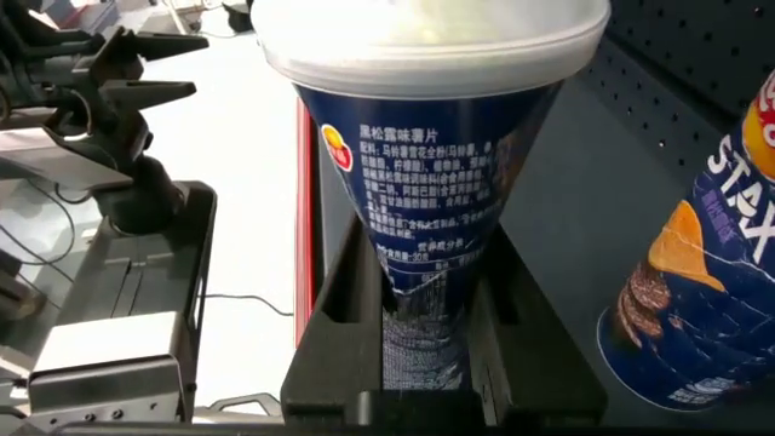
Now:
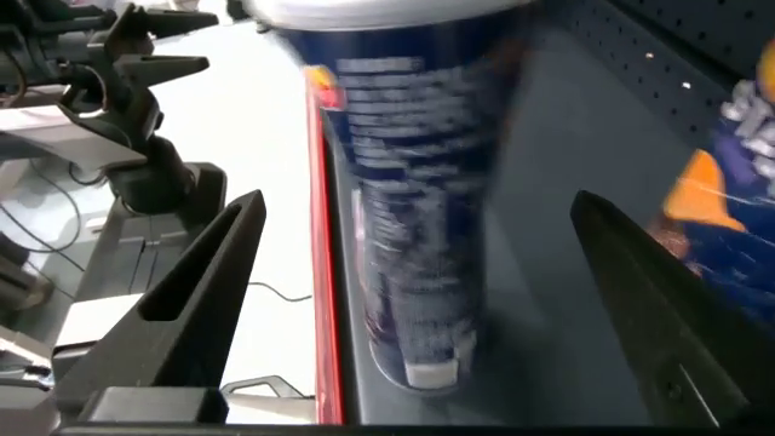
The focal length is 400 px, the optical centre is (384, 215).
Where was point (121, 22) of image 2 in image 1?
[109, 46]
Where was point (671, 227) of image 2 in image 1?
[655, 277]
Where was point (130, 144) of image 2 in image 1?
[116, 166]
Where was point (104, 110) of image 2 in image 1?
[89, 134]
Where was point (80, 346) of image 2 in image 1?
[58, 372]
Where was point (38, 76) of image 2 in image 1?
[23, 100]
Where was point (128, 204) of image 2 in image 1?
[115, 224]
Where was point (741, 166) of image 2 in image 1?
[721, 223]
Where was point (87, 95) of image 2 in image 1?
[74, 117]
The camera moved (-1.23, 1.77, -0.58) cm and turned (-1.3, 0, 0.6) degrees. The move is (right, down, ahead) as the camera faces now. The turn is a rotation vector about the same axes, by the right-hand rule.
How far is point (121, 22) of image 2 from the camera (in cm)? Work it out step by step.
Same point in image 1: (109, 46)
Lens distortion: small
Corrected for the turn = (109, 46) rotated by (1.3, 0, -0.6) degrees = (104, 38)
Disparity in x = 104 - 121 = -17 px
Pixels from centre = 104 - 384 = -280 px
Depth = (focal length × move right - pixels from centre × move ahead) / disparity = (400 × (-1.23) - (-280) × (-0.58)) / (-17) = (-492 - 162.4) / (-17) = -654.4 / (-17) = 38.5 cm
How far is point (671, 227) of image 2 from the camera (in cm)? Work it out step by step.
Same point in image 1: (655, 277)
Lens distortion: small
Corrected for the turn = (655, 277) rotated by (1.3, 0, -0.6) degrees = (655, 265)
Disparity in y = 265 - 227 = 38 px
Pixels from centre = 265 - 215 = 50 px
Depth = (focal length × move down - pixels from centre × move ahead) / disparity = (400 × 1.77 - 50 × (-0.58)) / 38 = (708 - (-29)) / 38 = 737 / 38 = 19.4 cm
